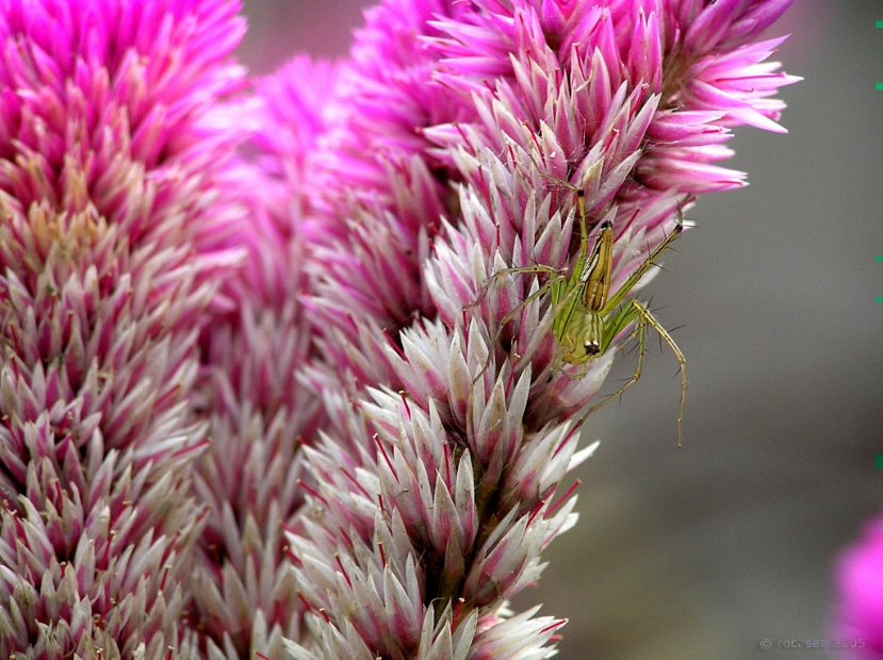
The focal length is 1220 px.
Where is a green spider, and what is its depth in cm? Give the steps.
Pixel: (595, 304)
Edge pixels: (557, 181), (681, 439)
Apparent size = √((681 − 557)² + (439 − 181)²) = 286 px
True size ≈ 1.9 cm
Distance from the camera = focal length × true size ÷ apparent size = 1220 × 1.9 ÷ 286 = 8.1 cm
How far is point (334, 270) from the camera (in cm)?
9.9
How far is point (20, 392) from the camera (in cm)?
8.7
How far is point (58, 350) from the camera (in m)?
0.089
